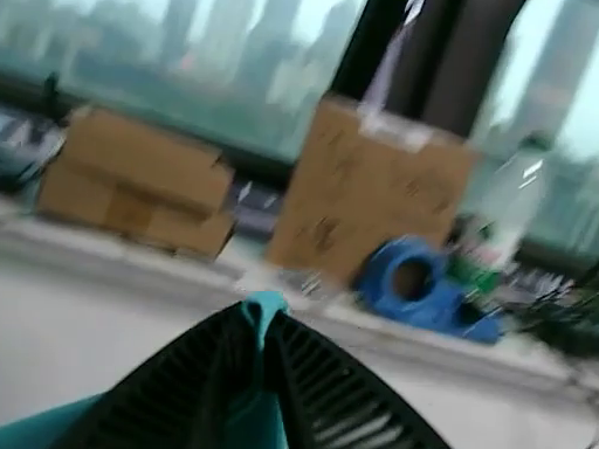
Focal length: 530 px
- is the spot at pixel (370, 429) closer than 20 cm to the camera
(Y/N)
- Y
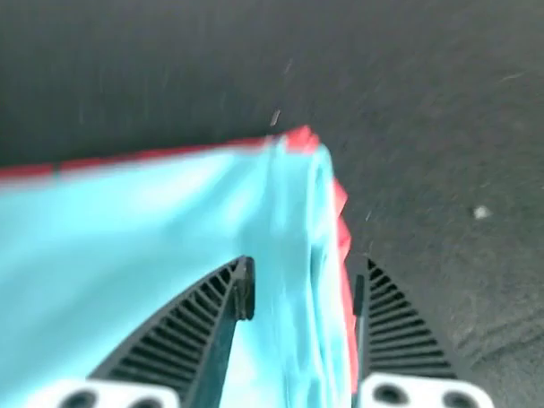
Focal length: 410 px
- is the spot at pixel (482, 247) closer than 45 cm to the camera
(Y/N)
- Y
